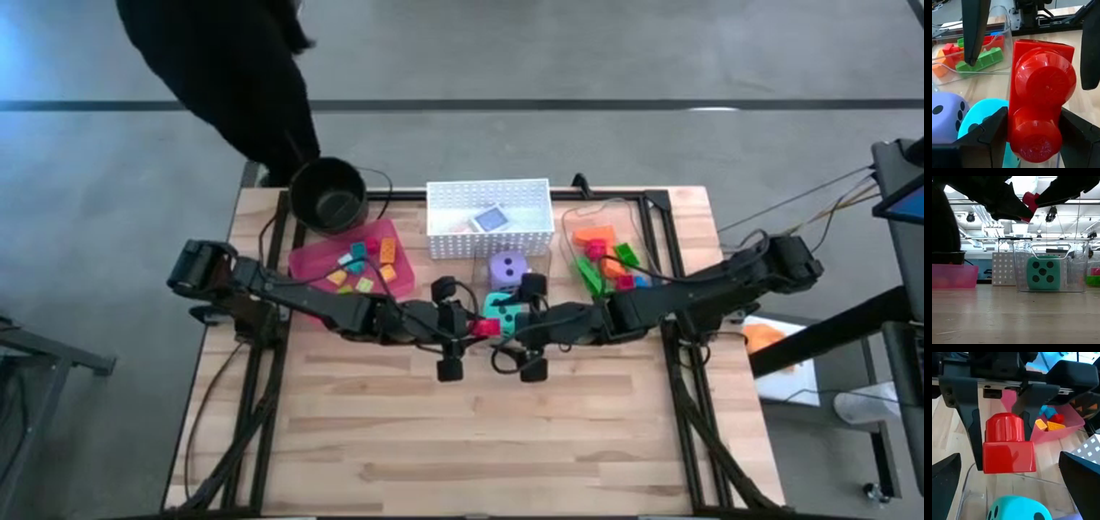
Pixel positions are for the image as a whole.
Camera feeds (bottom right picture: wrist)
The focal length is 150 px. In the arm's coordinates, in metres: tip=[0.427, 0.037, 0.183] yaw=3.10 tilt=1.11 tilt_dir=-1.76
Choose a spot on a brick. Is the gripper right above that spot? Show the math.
Brick: pixel (1007, 445)
Where the gripper would land: (1014, 461)
Gap right in the picture ~ -0.011 m
Gap up in the picture ~ -0.001 m
Picture right, in the arm's axes = (cos(yaw), sin(yaw)) = (cos(3.10), sin(3.10)) = (-0.999, 0.042)
Picture up, in the arm's axes = (-sin(yaw), cos(yaw)) = (-0.042, -0.999)
Move = gap right * picture right + gap up * picture up = -0.011 * (-0.999, 0.042) + (-0.001) * (-0.042, -0.999) = (0.011, 0.001) m
Goal = tip + move = (0.427, 0.037) + (0.011, 0.001) = (0.438, 0.038) m
Length of the move = sqrt(0.011**2 + 0.001**2) = 0.011 m
Lined up (within 0.02 m)? 0.011 < 0.02, so yes
